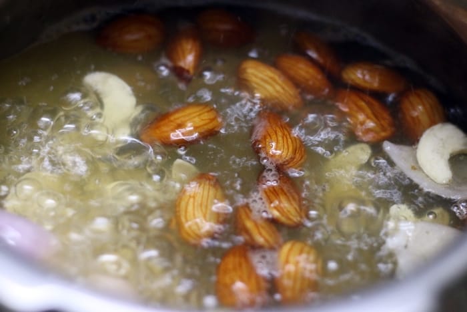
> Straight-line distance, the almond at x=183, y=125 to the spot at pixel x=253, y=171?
0.023 metres
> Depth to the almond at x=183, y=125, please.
0.270 metres
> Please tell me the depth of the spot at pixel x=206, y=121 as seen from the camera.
0.272 metres
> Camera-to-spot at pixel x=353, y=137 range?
0.277 metres
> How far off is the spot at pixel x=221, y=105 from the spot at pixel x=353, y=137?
0.039 metres
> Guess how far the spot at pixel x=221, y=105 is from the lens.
0.281 metres
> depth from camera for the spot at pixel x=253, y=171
0.266 metres
